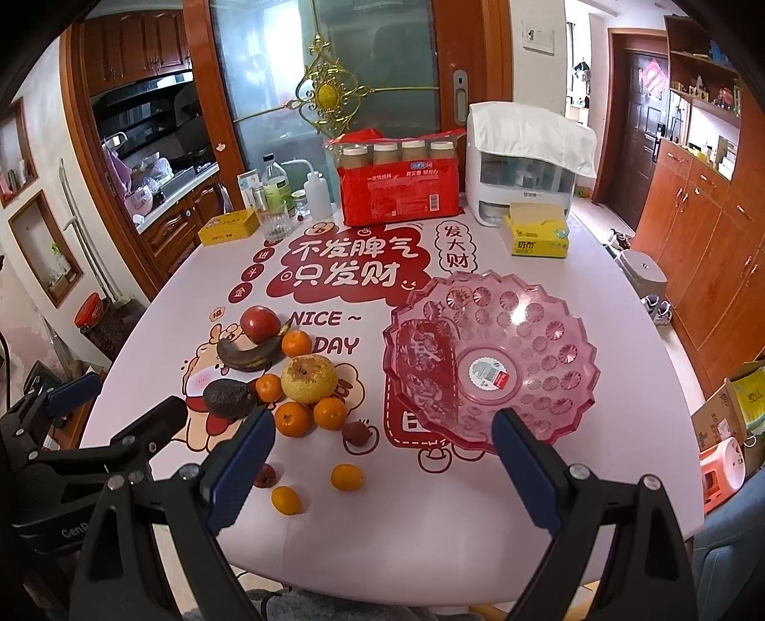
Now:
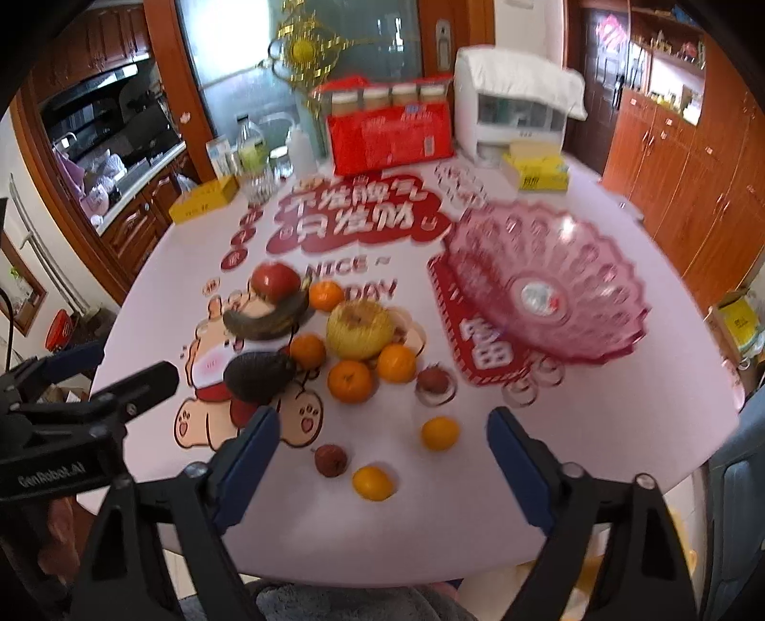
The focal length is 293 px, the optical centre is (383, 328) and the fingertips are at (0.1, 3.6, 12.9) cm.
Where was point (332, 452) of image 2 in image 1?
[263, 469]
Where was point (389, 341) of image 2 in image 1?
[328, 394]
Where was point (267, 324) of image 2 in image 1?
[245, 359]
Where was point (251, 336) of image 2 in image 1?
[233, 366]
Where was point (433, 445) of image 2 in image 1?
[336, 485]
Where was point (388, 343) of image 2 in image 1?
[326, 396]
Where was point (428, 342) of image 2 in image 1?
[365, 400]
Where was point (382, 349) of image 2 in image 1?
[320, 400]
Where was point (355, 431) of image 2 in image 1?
[288, 458]
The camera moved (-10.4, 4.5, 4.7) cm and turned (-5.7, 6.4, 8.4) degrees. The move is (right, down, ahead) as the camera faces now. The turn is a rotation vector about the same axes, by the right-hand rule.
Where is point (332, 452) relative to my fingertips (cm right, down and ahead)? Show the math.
Match in image 1: (263, 469)
Lens distortion: too large to triangulate
Depth ~ 24.5 cm
Right of the camera ~ -4.6 cm
Down from the camera ~ 11.2 cm
From the fingertips = (right, down, depth) - fingertips = (-4.6, 11.2, 24.5) - (0.1, 3.6, 12.9) = (-4.7, 7.6, 11.6) cm
Between the fingers? no
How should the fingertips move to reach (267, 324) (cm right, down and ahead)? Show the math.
Match in image 1: (245, 359)
Lens distortion: too large to triangulate
Depth ~ 33.2 cm
Right of the camera ~ -13.9 cm
Down from the camera ~ -0.5 cm
From the fingertips = (right, down, depth) - fingertips = (-13.9, -0.5, 33.2) - (0.1, 3.6, 12.9) = (-14.0, -4.1, 20.3) cm
Between the fingers? no
